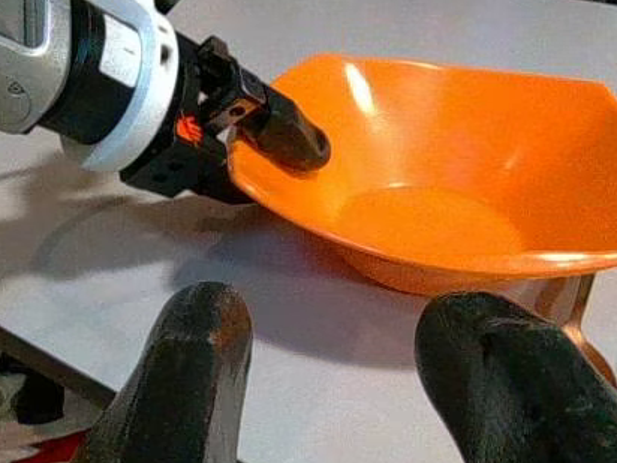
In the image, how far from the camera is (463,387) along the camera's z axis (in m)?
0.08

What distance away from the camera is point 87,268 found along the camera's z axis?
0.893 ft

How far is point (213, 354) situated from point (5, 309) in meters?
0.21

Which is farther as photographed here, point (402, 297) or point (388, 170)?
point (388, 170)

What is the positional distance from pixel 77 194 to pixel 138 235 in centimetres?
5.7

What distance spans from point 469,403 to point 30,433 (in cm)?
80.1

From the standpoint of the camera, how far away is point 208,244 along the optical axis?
0.29 metres

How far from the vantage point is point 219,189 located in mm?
272

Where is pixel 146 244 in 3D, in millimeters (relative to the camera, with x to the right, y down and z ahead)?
(-77, 7, 287)

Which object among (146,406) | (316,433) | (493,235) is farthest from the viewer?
(493,235)

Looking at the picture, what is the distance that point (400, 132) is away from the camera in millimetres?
339

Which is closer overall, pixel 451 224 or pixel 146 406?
pixel 146 406

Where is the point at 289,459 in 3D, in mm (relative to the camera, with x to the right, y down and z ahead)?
(-6, 72, 187)

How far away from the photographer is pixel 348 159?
32.9 cm

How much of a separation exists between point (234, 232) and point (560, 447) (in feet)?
0.79

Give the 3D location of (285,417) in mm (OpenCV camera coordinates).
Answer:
(-8, 63, 202)

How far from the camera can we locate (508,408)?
0.07 meters

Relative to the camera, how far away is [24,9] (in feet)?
0.64

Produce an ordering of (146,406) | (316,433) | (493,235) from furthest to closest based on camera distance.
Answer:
(493,235) > (316,433) > (146,406)

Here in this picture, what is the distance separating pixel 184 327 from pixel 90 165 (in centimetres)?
18.0

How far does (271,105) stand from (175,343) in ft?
0.67

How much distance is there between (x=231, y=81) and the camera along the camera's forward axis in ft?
0.82

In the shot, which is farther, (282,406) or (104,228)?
(104,228)
